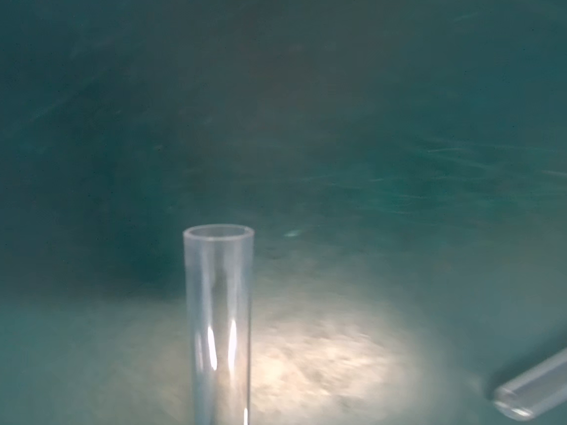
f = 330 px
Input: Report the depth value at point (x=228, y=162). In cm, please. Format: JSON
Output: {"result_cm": 12.5}
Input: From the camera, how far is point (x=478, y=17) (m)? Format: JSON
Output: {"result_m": 0.147}
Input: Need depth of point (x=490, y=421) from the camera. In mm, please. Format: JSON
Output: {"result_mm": 189}
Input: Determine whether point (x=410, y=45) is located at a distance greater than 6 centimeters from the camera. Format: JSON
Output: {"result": true}
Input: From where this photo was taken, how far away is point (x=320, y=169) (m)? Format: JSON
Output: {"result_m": 0.137}
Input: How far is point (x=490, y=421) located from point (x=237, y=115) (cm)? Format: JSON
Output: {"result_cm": 19.7}
